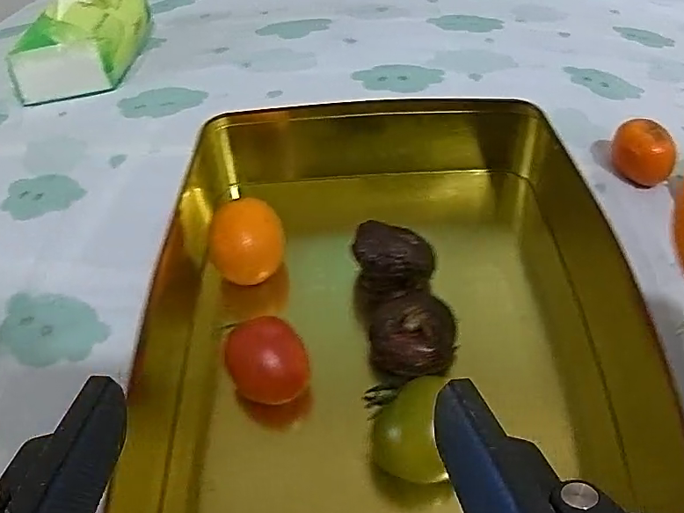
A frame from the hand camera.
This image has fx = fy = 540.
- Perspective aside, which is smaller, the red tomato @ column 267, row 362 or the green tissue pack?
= red tomato
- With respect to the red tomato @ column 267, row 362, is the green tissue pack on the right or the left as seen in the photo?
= left
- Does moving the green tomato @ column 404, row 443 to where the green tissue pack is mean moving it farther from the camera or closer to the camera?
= farther
